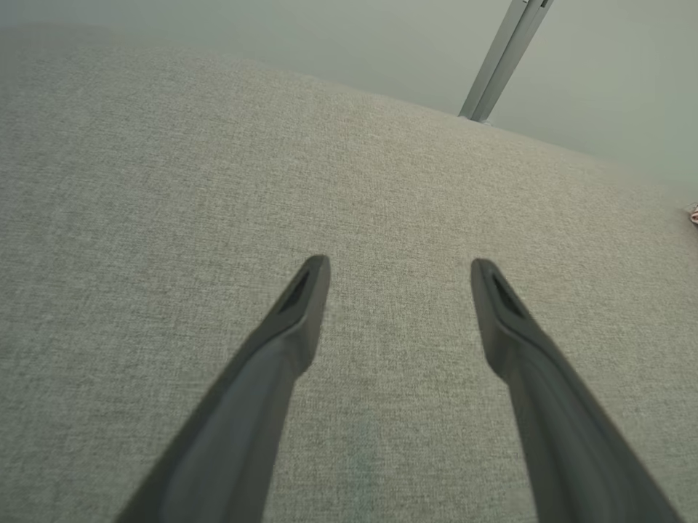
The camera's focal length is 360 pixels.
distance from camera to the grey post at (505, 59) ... 24 in
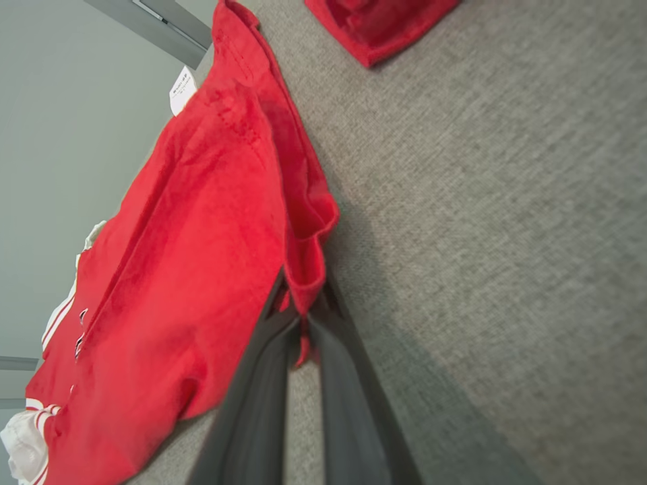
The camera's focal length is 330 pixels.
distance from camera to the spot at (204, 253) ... 6 in
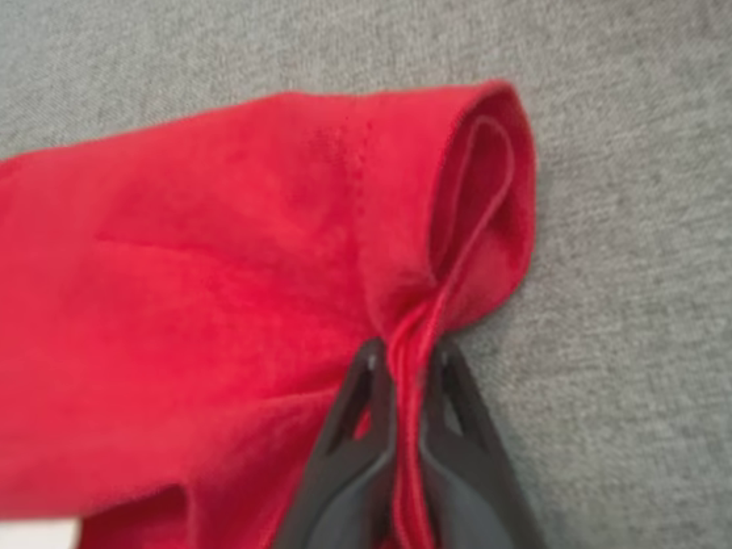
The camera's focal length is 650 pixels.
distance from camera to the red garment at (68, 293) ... 5 in
